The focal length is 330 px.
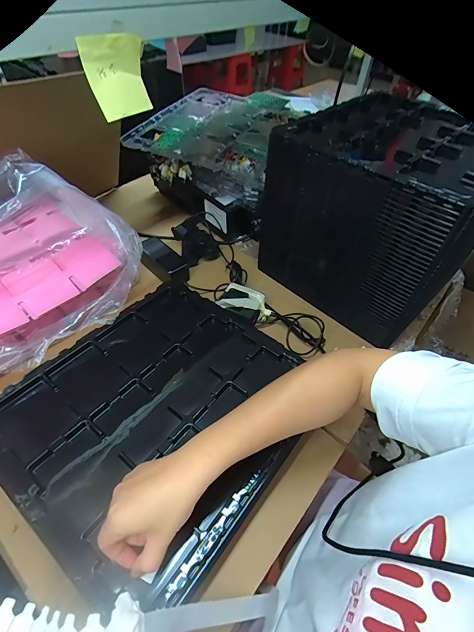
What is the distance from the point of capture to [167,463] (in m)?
0.330

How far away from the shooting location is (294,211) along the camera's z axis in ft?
2.000

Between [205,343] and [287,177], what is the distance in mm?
321

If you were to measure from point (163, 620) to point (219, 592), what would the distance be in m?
0.098

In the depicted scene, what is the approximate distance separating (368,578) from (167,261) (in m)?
0.617

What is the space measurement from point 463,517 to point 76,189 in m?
0.665

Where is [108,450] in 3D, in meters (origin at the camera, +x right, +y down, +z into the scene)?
(-0.162, 0.170, 0.411)

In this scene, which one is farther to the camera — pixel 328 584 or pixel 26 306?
pixel 26 306

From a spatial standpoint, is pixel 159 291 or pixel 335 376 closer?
pixel 335 376

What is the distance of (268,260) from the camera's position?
0.715 metres

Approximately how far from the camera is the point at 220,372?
48.3cm

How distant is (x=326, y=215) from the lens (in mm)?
566

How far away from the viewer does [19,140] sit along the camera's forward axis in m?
0.798

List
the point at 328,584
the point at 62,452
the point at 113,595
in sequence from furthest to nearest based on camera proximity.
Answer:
the point at 62,452 > the point at 328,584 > the point at 113,595

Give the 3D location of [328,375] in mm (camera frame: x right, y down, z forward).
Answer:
(103, 67, 365)

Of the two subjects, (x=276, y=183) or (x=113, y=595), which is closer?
(x=113, y=595)

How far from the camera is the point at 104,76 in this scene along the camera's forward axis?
0.360 m

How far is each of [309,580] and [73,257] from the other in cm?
58.9

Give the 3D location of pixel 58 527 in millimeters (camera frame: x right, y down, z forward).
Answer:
(-192, 228, 351)

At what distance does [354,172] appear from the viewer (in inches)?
18.57

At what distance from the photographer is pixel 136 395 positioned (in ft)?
1.515

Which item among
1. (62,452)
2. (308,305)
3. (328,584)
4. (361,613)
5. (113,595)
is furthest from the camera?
(308,305)

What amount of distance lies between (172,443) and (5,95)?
84.9cm
